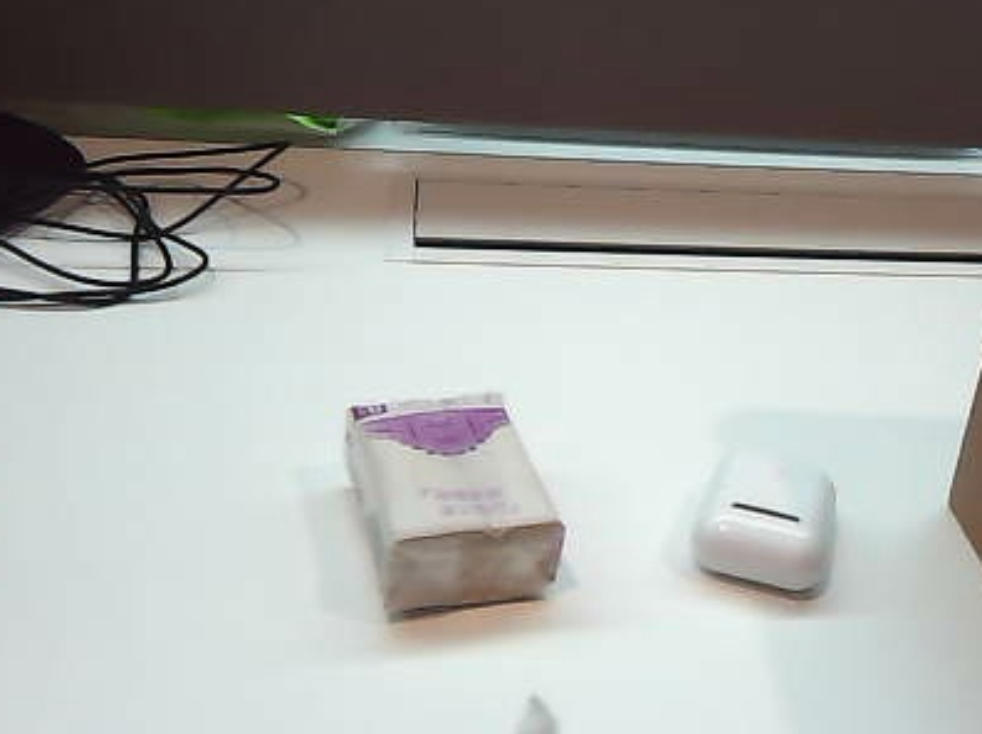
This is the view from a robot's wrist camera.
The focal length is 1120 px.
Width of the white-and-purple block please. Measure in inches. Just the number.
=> 2.1
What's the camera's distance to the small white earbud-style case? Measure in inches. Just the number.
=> 13.4
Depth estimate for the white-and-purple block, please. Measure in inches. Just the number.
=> 12.8
